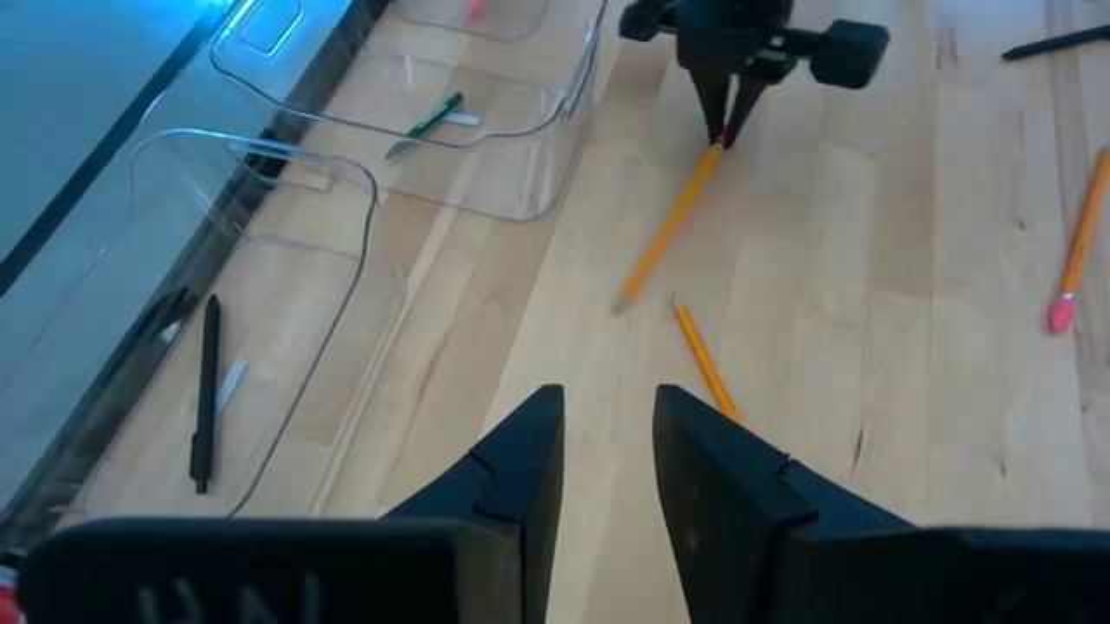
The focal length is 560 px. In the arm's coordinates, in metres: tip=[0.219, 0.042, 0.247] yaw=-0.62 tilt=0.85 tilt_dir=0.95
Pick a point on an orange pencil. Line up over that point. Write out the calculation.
Orange pencil: pixel (1062, 312)
Spot straight below the gripper: (582, 554)
Gap right in the picture ≈ 0.341 m
Gap up in the picture ≈ 0.152 m
Picture right, in the arm's axes = (cos(yaw), sin(yaw)) = (cos(-0.62), sin(-0.62)) = (0.814, -0.581)
Picture up, in the arm's axes = (-sin(yaw), cos(yaw)) = (0.581, 0.814)
Move = gap right · picture right + gap up · picture up = 0.341 · (0.814, -0.581) + 0.152 · (0.581, 0.814) = (0.366, -0.074) m
New position = tip + move = (0.219, 0.042) + (0.366, -0.074) = (0.585, -0.032) m
Length of the move = √(0.366² + (-0.074)²) = 0.373 m
Lined up already (within 0.02 m)? 0.373 ≥ 0.02, so no
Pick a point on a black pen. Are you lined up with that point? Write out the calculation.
Black pen: pixel (202, 456)
Spot straight below the gripper: (582, 554)
Gap right in the picture ≈ -0.246 m
Gap up in the picture ≈ 0.060 m
Picture right, in the arm's axes = (cos(yaw), sin(yaw)) = (cos(-0.62), sin(-0.62)) = (0.814, -0.581)
Picture up, in the arm's axes = (-sin(yaw), cos(yaw)) = (0.581, 0.814)
Move = gap right · picture right + gap up · picture up = -0.246 · (0.814, -0.581) + 0.060 · (0.581, 0.814) = (-0.165, 0.192) m
New position = tip + move = (0.219, 0.042) + (-0.165, 0.192) = (0.054, 0.234) m
Length of the move = √((-0.165)² + 0.192²) = 0.253 m
Lined up (within 0.02 m)? 0.253 ≥ 0.02, so no
